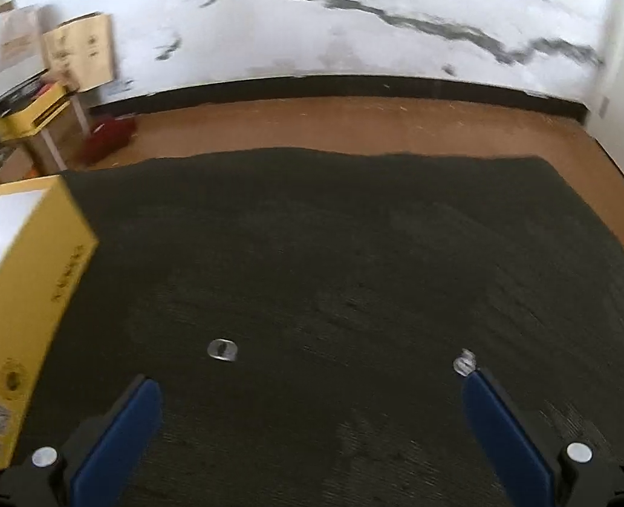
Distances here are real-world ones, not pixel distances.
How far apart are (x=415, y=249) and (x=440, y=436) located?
0.617ft

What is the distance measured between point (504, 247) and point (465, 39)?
4.497 ft

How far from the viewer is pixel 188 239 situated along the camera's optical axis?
0.396 m

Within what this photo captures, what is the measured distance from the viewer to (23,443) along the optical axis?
24.0 centimetres

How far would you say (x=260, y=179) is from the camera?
1.500ft

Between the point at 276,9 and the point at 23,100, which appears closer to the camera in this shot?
the point at 23,100

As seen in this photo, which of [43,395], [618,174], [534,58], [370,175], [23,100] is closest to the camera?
[43,395]

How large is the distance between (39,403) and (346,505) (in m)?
0.299

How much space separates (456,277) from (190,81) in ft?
5.211

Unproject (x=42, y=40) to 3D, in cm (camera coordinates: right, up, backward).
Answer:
(-120.4, 97.8, -112.2)

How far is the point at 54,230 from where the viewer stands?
322 mm

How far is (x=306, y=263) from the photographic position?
36.4 centimetres

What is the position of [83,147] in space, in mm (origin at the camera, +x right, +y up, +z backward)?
(-1009, 480, -1371)

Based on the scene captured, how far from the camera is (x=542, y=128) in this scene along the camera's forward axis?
4.547 feet

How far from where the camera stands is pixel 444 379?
276 mm

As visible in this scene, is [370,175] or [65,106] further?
[65,106]

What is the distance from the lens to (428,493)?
217mm

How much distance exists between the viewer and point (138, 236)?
16.04 inches

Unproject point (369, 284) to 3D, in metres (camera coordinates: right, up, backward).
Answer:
(0.054, -0.029, -0.344)

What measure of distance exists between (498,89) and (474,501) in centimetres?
170.6

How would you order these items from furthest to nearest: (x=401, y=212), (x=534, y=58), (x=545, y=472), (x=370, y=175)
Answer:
(x=534, y=58) > (x=370, y=175) > (x=401, y=212) > (x=545, y=472)

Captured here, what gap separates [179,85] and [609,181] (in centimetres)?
194.2
